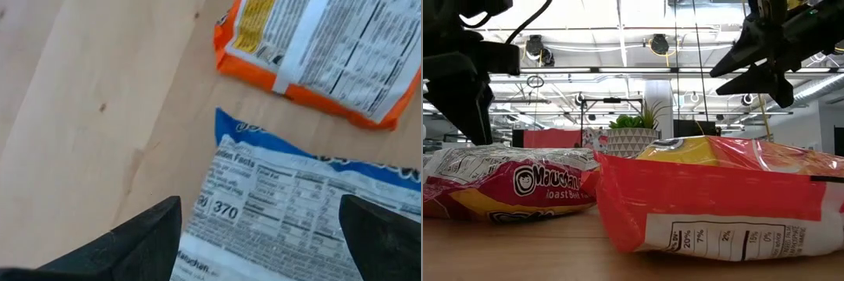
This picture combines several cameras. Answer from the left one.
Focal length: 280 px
In image space, the end effector points at the orange-white packet at column 338, row 52 after moving up.
The hand-frame displacement from the fingertips to the blue-white packet at column 331, row 231 is 3.1 centimetres to the right, 1.6 centimetres down and 0.8 centimetres forward.
The left-right offset of the orange-white packet at column 338, row 52 with respect to the end effector is 4.1 centimetres to the right.
Only counting the approach direction, the orange-white packet at column 338, row 52 is forward of the fingertip plane by 5.4 centimetres.
